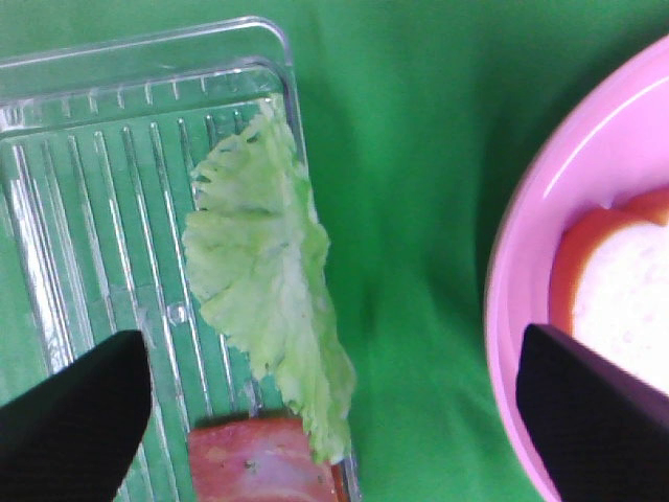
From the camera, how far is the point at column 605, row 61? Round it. ~7 in
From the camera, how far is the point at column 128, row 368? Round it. ~4 in
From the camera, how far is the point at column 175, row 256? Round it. ~8 in
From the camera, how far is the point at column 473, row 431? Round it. ~8 in
